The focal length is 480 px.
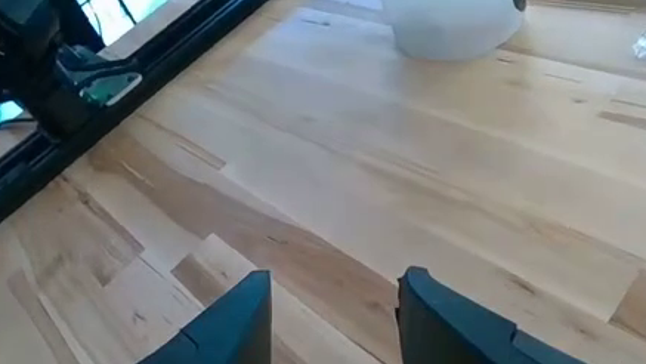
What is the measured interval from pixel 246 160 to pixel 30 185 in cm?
23.9

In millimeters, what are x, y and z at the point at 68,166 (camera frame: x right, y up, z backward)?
(-268, 16, -490)

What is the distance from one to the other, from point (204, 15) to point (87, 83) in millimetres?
163

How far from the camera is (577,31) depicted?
0.40m

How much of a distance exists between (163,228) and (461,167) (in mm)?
237

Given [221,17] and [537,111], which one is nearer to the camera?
[537,111]

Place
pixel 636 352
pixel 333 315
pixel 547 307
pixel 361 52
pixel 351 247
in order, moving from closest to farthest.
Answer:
pixel 636 352
pixel 547 307
pixel 333 315
pixel 351 247
pixel 361 52

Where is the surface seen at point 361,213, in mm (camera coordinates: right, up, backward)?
(26, -23, -340)

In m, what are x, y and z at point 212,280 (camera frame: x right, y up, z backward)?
(-0.080, -0.071, -0.337)

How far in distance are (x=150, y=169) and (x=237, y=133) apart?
90 mm

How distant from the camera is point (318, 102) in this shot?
43.6 centimetres

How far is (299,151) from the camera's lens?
400mm

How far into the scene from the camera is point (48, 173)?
1.565ft

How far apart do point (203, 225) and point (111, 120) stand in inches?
8.35

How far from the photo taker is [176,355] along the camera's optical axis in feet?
0.21

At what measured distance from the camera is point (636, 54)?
0.36 m

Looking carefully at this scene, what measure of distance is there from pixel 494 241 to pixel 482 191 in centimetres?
4.0

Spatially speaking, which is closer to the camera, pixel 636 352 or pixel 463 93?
pixel 636 352

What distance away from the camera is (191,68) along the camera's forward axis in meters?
0.55

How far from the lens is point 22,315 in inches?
14.47

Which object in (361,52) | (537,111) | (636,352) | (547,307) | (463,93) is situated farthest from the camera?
(361,52)

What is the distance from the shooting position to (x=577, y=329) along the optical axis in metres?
0.25

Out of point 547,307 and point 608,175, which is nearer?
point 547,307
